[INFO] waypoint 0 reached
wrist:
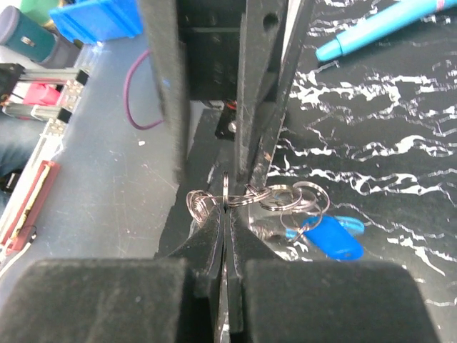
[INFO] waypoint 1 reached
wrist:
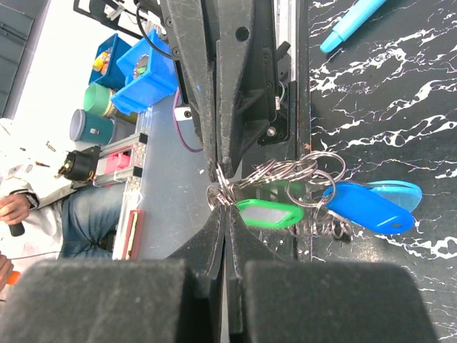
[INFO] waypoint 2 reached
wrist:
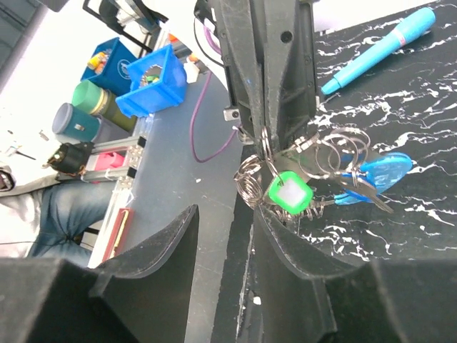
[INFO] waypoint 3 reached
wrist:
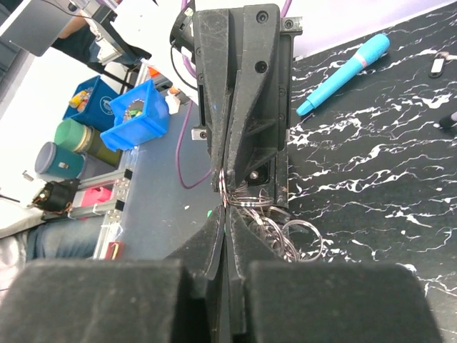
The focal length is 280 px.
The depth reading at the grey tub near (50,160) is 1960 millimetres.
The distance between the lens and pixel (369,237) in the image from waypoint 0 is 352 millimetres.
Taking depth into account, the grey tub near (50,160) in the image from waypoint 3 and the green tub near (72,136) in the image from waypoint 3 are 280 millimetres apart.
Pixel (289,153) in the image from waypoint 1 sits 527 millimetres from the camera.
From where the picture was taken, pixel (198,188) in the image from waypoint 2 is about 710 millimetres away.
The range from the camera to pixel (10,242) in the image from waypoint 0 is 579 millimetres.
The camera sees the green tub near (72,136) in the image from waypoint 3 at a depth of 2149 millimetres.
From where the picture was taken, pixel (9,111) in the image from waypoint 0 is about 776 millimetres away.
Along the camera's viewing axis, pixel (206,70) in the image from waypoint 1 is 156 millimetres out.
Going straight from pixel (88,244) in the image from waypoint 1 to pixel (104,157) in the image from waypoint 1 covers 332 millimetres.
